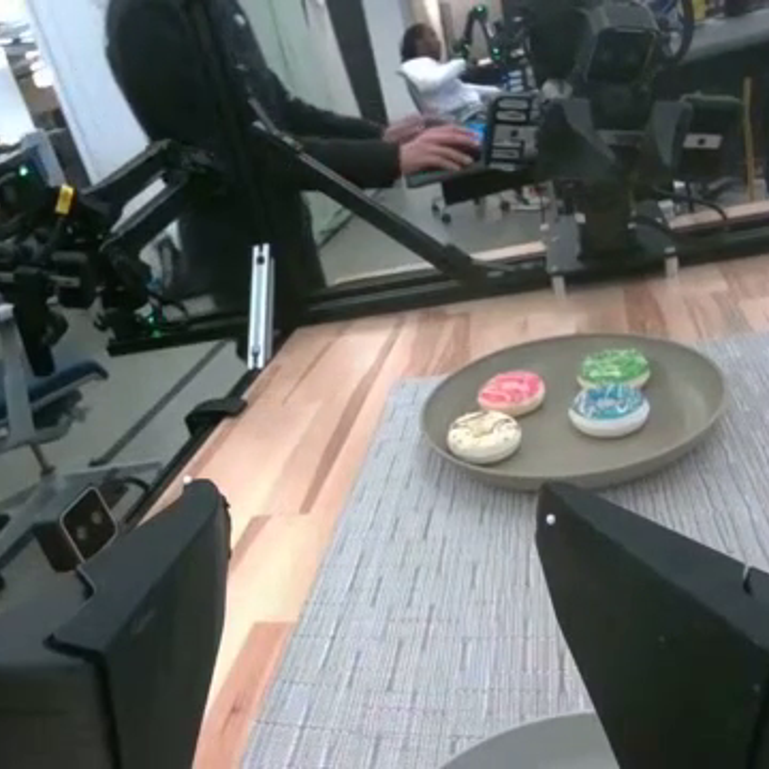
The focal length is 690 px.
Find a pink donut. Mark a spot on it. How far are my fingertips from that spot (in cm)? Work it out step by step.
Where the fingertips would meet: pixel (385, 506), depth ≈ 10.9 cm
Pink donut: pixel (513, 391), depth ≈ 50.9 cm
Forward = object depth - fingertip depth = 50.9 - 10.9 = 40.0 cm
Right of the fingertips ≈ 13.3 cm
Down from the fingertips ≈ -1.6 cm
Total distance = √(forward² + right² + down²) = √(40.0² + 13.3² + (-1.6)²) = 42.2 cm
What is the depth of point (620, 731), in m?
0.08
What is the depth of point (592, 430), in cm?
45.1
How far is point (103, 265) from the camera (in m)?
0.86
